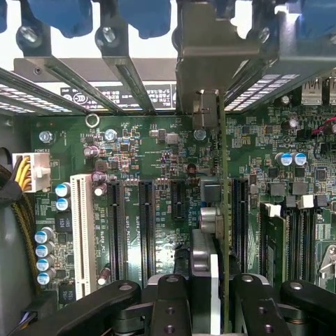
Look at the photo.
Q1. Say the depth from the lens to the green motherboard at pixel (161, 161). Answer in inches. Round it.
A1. 7 in

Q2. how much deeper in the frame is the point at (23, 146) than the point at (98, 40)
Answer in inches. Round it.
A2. 4 in

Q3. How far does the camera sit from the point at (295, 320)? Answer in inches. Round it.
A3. 3 in

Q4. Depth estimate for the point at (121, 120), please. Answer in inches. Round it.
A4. 7 in

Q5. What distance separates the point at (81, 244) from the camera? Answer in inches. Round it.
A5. 7 in

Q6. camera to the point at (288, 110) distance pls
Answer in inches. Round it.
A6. 7 in

